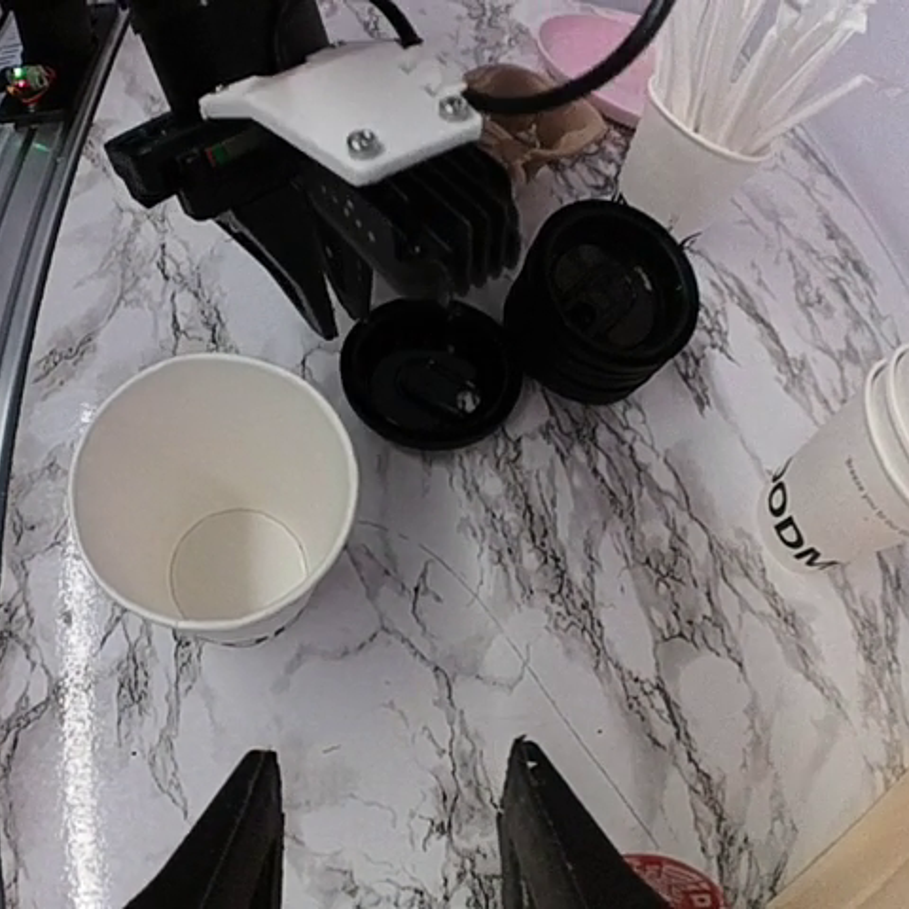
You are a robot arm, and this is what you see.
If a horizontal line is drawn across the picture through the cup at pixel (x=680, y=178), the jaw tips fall below it.
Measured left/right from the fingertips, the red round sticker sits 4.5 in right.
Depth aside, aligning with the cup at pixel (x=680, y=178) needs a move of 6.9 in right and 3.3 in up.
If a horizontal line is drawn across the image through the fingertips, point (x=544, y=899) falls below it.
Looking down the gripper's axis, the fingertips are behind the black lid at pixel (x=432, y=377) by 10.0 in.
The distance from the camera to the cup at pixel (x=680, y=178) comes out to 13.4 in.
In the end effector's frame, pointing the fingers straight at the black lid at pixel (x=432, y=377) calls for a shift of 1.0 in right and 1.0 in down.
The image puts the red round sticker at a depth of 7.5 in.
